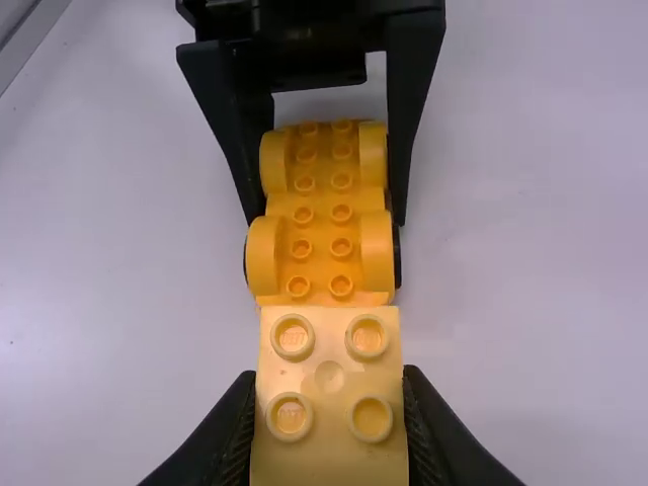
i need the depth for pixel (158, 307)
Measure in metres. 0.176
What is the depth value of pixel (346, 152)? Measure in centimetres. 17.2
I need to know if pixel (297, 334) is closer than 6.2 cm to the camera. nope
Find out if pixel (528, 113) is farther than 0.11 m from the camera yep
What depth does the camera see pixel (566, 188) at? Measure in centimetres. 18.5
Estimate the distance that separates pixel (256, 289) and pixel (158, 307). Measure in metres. 0.057
